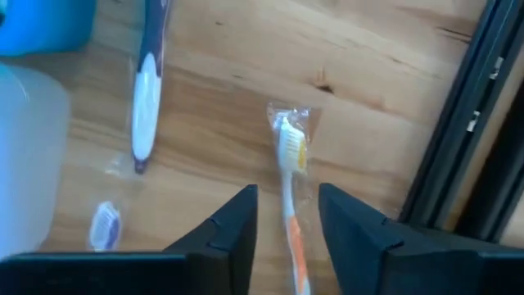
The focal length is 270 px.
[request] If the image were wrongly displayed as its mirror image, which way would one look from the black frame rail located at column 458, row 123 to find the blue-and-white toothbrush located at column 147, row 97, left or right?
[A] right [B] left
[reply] [A] right
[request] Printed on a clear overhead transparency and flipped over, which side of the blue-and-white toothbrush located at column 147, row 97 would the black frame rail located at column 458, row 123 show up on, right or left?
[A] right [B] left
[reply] [B] left
